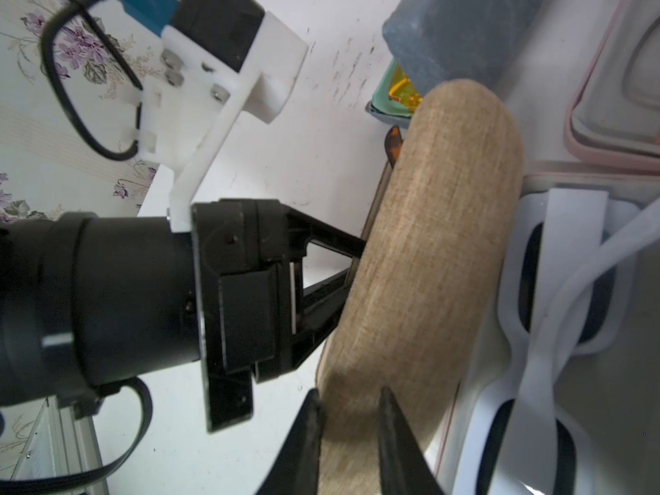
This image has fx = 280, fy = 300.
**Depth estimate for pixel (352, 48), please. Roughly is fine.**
approximately 0.23 metres

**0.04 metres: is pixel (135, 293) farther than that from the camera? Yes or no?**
yes

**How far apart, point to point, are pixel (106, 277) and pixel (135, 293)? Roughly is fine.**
approximately 0.01 metres

